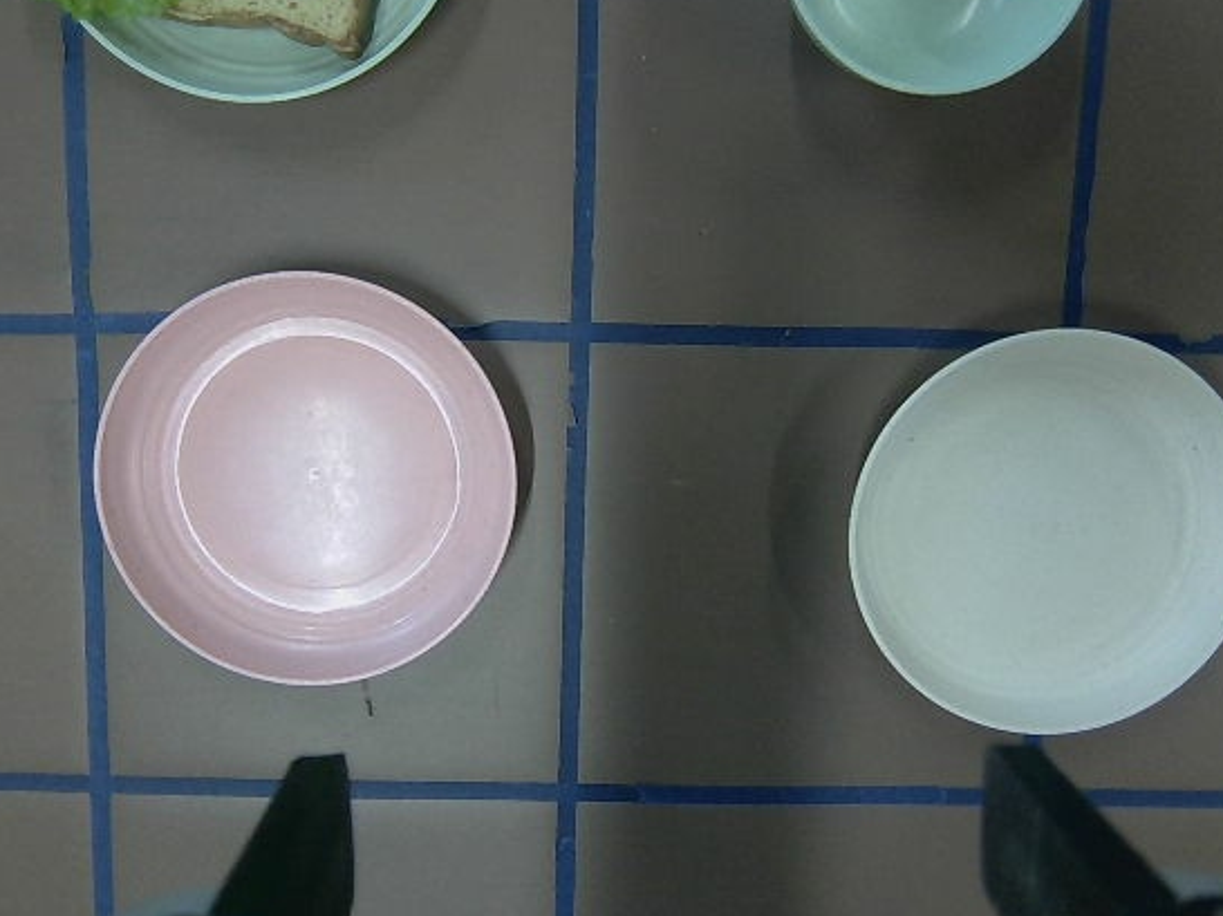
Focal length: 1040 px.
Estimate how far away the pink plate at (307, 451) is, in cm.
49.6
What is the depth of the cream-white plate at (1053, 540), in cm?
51.6
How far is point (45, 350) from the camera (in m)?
0.510
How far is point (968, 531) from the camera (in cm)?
51.8
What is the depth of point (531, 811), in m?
0.543
